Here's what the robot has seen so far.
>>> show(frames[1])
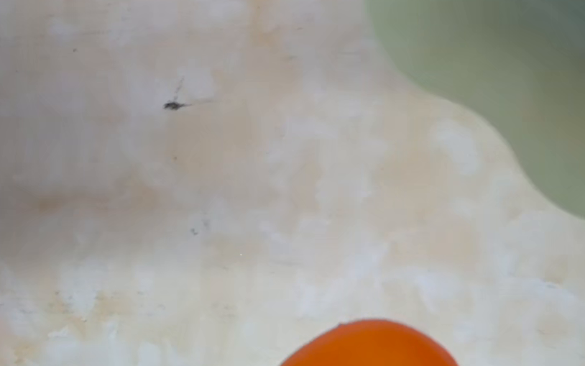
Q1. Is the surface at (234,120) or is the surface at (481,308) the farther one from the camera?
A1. surface at (234,120)

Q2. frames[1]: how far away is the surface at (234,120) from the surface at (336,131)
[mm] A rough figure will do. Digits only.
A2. 51

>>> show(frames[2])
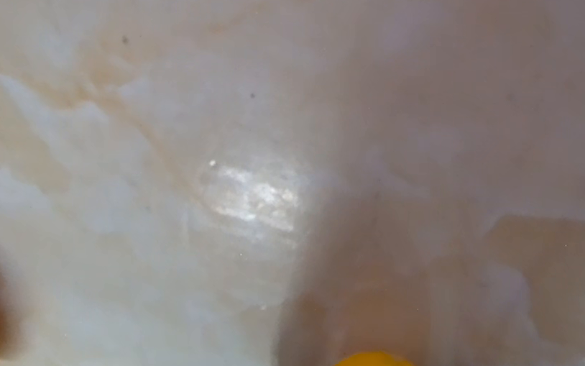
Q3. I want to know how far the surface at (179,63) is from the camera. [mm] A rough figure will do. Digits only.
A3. 85

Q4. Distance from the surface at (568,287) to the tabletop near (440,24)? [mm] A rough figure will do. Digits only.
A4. 49

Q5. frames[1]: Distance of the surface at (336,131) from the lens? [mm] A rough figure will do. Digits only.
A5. 222

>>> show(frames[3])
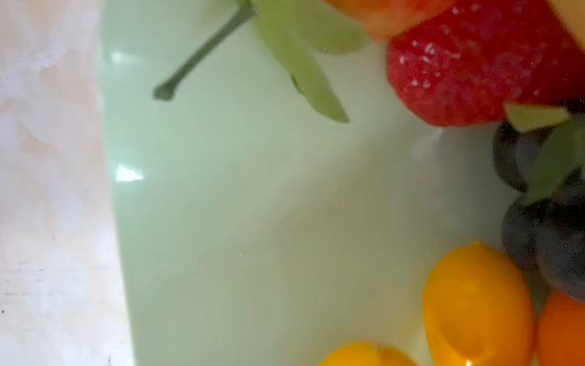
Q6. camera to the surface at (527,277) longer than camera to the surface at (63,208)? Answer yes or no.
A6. No

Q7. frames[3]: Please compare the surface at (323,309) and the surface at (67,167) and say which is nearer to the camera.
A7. surface at (323,309)

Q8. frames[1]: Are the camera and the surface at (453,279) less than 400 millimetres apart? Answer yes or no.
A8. Yes

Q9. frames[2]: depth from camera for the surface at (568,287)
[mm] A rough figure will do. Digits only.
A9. 81

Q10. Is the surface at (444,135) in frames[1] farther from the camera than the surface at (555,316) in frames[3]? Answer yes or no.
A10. Yes

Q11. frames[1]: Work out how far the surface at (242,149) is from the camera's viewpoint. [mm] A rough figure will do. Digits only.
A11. 238

